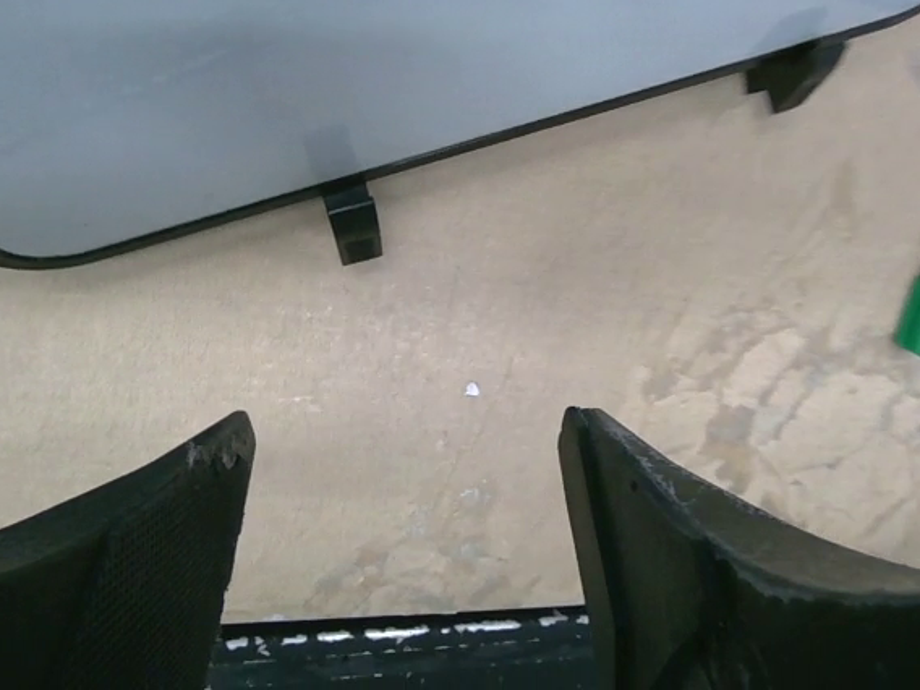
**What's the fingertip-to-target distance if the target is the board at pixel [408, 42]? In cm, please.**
8.0

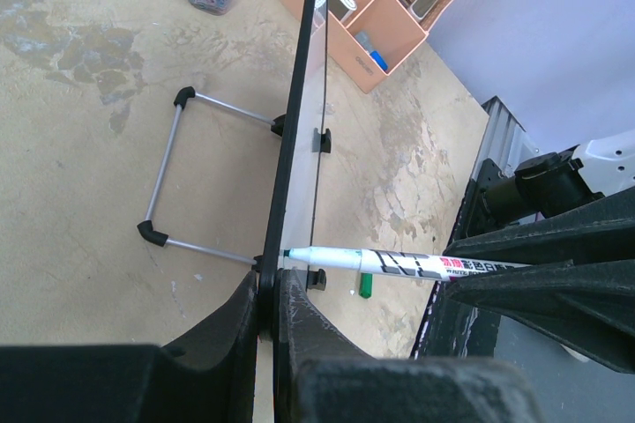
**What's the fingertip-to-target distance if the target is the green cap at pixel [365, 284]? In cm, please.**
27.3

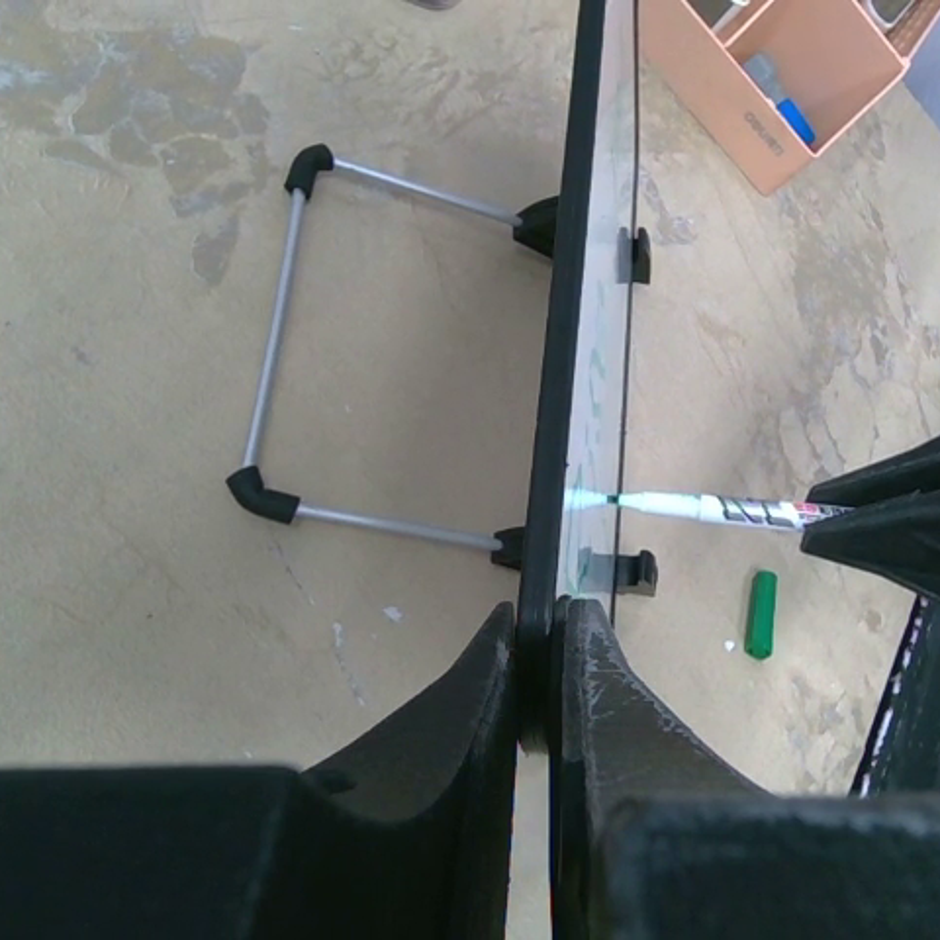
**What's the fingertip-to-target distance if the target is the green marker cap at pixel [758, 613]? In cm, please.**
27.5

